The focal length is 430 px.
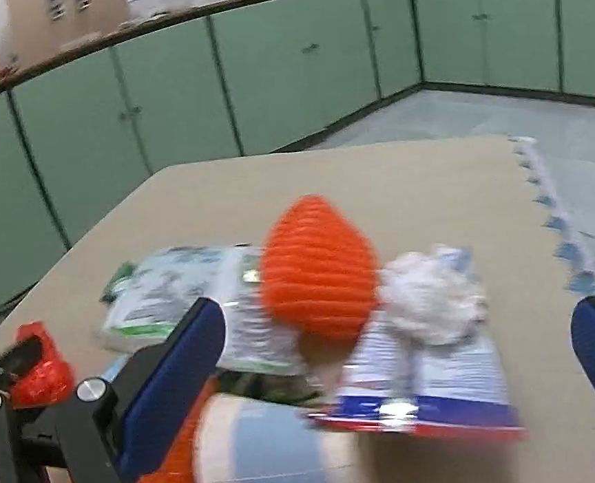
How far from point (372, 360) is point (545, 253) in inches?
6.43

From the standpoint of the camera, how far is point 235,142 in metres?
1.796

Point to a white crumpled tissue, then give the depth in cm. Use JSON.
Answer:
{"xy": [432, 296], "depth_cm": 21.3}

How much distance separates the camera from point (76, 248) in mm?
492

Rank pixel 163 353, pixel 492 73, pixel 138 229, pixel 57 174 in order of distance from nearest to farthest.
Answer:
1. pixel 163 353
2. pixel 138 229
3. pixel 57 174
4. pixel 492 73

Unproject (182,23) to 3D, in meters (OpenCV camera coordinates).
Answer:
(-0.497, -0.823, 1.467)

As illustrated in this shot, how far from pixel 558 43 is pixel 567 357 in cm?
209.1

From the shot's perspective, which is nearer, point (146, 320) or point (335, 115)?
point (146, 320)

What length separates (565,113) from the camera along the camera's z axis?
1.641m

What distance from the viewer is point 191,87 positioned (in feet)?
5.214

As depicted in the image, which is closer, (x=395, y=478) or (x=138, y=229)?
(x=395, y=478)

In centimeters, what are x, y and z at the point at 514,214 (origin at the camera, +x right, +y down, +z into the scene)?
(18.0, -2.0, 31.8)

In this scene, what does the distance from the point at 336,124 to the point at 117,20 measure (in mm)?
1210

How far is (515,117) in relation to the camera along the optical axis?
1.748 m

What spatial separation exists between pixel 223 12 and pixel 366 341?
168.8cm

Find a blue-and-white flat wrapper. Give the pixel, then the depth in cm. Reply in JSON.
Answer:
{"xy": [432, 382], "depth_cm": 18.0}

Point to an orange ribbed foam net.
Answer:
(319, 279)

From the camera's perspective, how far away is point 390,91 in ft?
7.470

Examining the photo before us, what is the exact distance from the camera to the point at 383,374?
0.626ft

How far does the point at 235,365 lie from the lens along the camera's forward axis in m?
0.210
